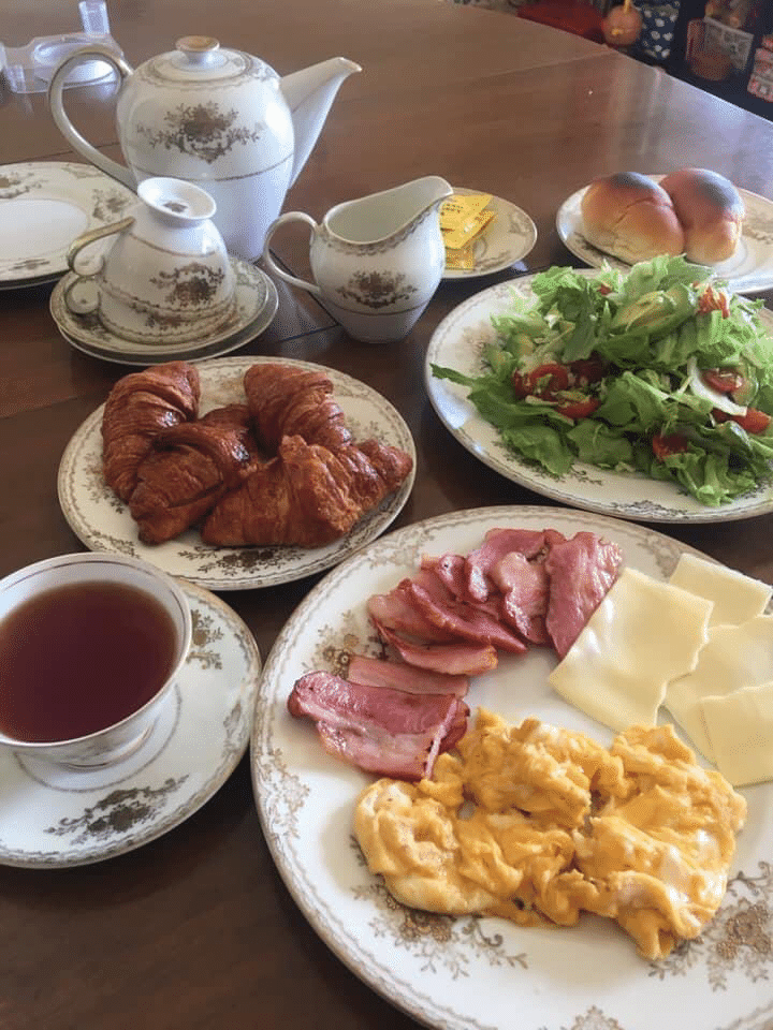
In the depth comparison of the white porcelain teapot and the plate of croissants at pixel x=238, y=469, the closer one is the plate of croissants.
In the real scene, the saucer under teacup at pixel x=152, y=352 and point x=595, y=362 are separated by 28 centimetres, point to point.
Of the scrambled egg and the saucer under teacup at pixel x=152, y=352, the one in front from the camera's view is the scrambled egg.
Looking at point x=595, y=362 and the croissant at pixel x=306, y=494, the camera sits closer to the croissant at pixel x=306, y=494.
The additional distance from the camera to point x=409, y=255, beyond point x=554, y=662, is 16 centimetres.
